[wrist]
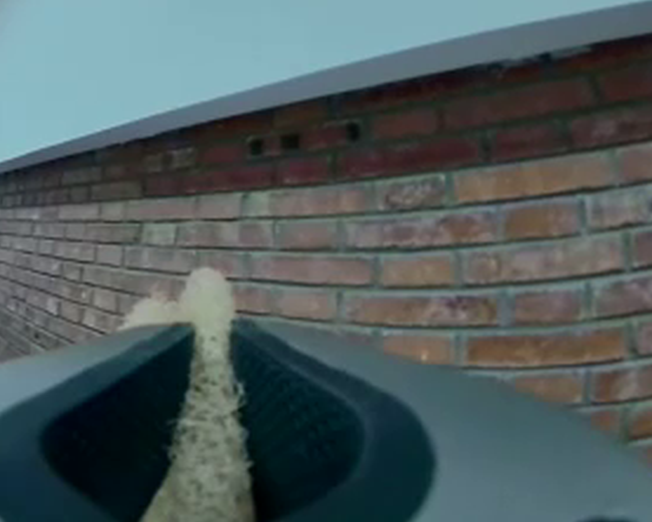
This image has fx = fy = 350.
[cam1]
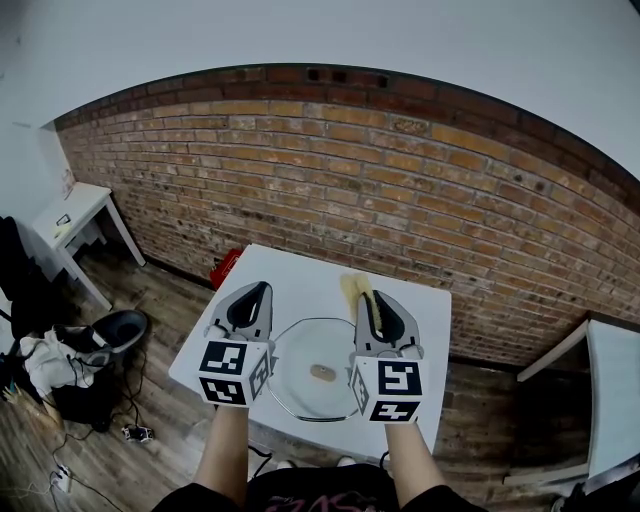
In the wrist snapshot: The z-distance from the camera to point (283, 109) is 63 centimeters.
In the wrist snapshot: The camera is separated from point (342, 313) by 61 centimeters.
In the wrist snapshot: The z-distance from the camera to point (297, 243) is 63 centimeters.
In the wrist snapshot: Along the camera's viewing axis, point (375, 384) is 9 centimeters out.
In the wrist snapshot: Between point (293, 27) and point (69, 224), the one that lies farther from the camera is point (69, 224).
